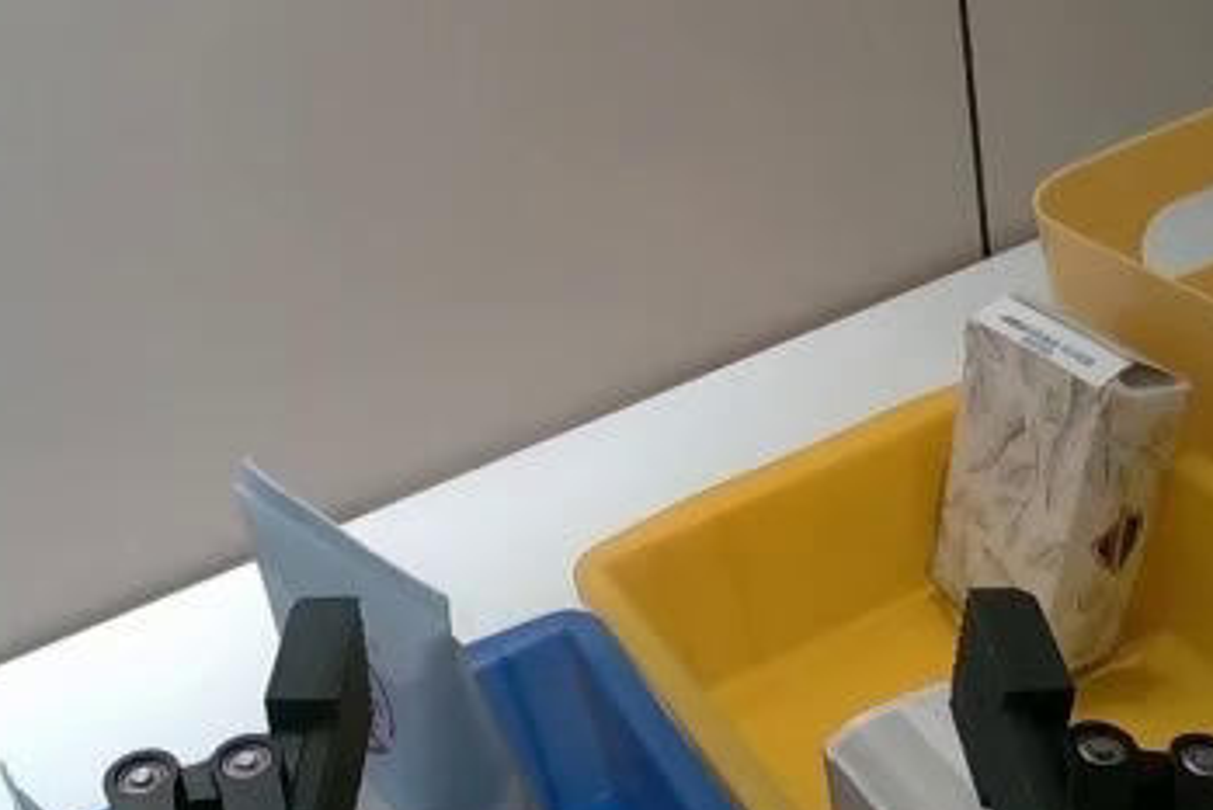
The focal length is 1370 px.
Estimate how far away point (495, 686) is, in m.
0.406
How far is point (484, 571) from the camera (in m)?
0.547
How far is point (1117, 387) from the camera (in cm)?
38.3
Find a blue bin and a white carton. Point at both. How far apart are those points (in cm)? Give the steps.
Blue bin: pixel (568, 697), depth ≈ 41.4 cm
White carton: pixel (1061, 443), depth ≈ 40.2 cm
Difference in the image plane ≈ 16.4 cm
Depth difference = 41.4 − 40.2 = 1.2 cm
Straight-line distance = √(difference in the image plane² + depth difference²) = √(16.4² + 1.2²) = 16.4 cm
